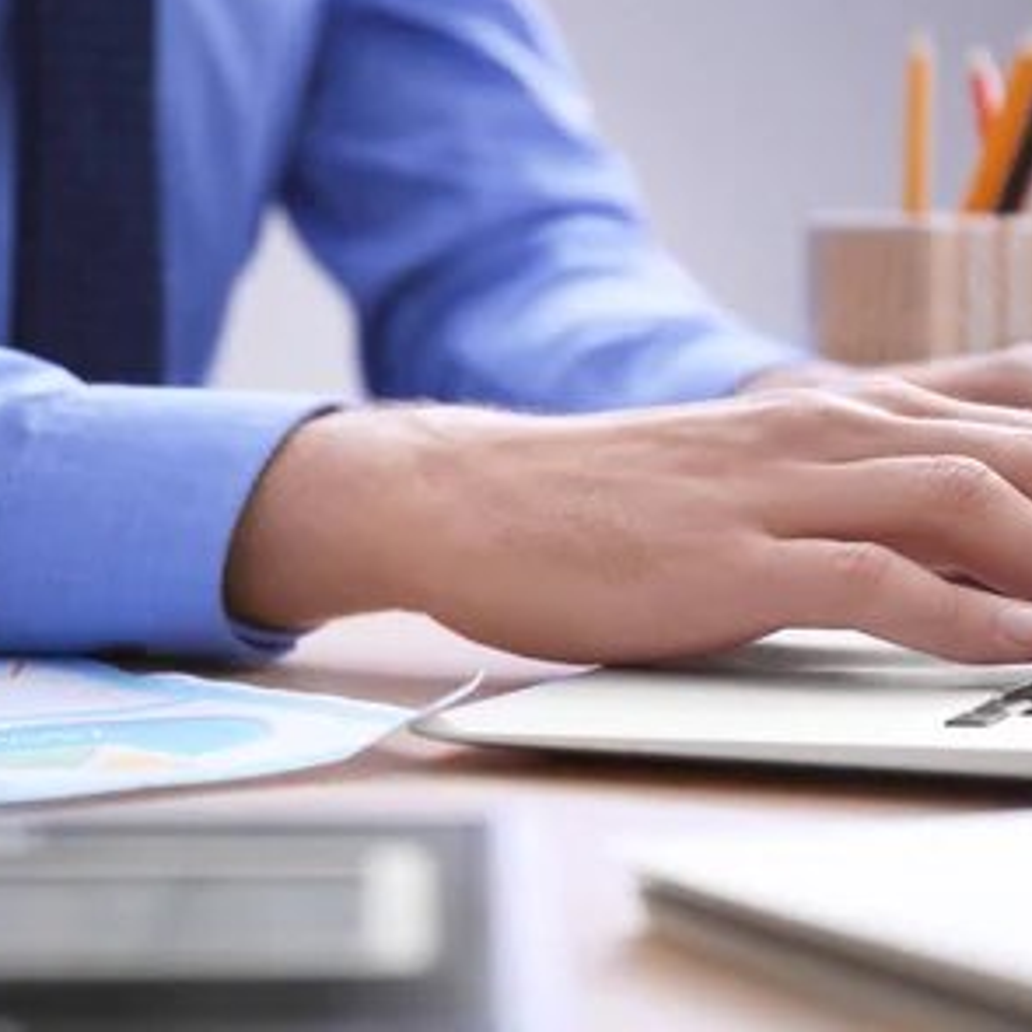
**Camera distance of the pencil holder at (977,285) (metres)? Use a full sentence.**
In camera coordinates, the pencil holder at (977,285) has a depth of 1.094 metres.

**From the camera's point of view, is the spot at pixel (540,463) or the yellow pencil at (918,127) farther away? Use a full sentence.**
Given the yellow pencil at (918,127) and the spot at pixel (540,463), the farther one from the lens is the yellow pencil at (918,127).

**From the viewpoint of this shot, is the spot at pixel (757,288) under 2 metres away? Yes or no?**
Yes.

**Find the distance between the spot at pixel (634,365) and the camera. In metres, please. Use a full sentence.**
Along the camera's viewing axis, the spot at pixel (634,365) is 0.858 metres out.

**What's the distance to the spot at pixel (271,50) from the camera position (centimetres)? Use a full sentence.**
The spot at pixel (271,50) appears at a camera distance of 96.2 centimetres.

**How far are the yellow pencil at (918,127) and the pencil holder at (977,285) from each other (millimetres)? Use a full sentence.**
Measured in 3D, the distance from the yellow pencil at (918,127) to the pencil holder at (977,285) is 99 millimetres.

